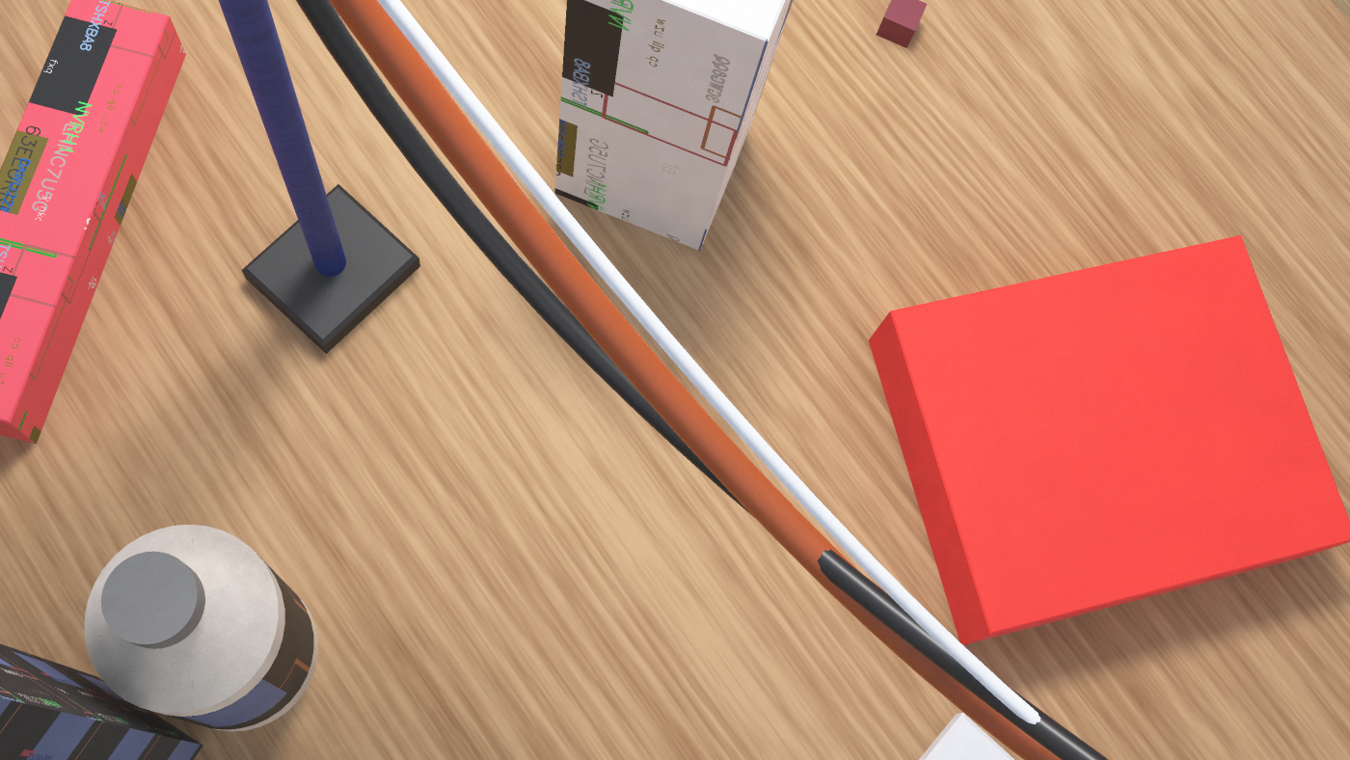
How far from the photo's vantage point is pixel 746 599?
0.65 metres

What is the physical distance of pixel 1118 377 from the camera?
65.5 cm

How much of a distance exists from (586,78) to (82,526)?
29.1cm

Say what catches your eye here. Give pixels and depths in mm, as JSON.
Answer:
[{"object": "bottle", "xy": [200, 630], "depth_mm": 490}, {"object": "block", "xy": [901, 21], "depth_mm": 727}]

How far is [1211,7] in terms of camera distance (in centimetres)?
76.9

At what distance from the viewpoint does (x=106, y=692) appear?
22.37 inches

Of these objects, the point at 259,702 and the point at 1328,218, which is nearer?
the point at 259,702

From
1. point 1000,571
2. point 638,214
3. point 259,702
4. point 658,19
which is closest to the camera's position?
point 658,19

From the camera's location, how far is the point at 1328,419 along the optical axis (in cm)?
70.8

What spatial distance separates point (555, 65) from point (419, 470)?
0.21m

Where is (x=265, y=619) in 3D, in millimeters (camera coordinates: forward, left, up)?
(516, 144, -84)

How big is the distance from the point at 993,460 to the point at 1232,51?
28.4 cm

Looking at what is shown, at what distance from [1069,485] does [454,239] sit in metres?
0.30

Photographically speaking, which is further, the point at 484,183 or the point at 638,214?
the point at 638,214

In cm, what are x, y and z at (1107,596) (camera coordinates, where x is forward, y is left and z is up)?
(62.6, -18.5, -9.2)

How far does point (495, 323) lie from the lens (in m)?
0.68

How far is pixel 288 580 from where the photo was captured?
2.085ft

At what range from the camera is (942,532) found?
0.65 m
